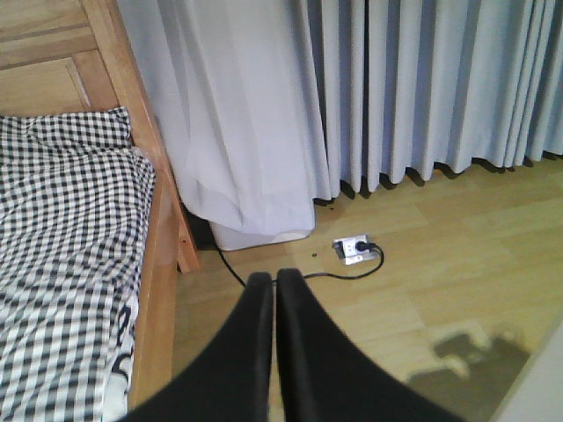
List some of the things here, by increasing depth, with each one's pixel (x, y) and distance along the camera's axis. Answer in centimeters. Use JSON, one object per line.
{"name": "black and white checkered bedding", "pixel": [76, 194], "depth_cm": 92.7}
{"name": "wooden bed", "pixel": [57, 56], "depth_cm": 103.2}
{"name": "white curtain", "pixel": [263, 109], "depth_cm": 125.7}

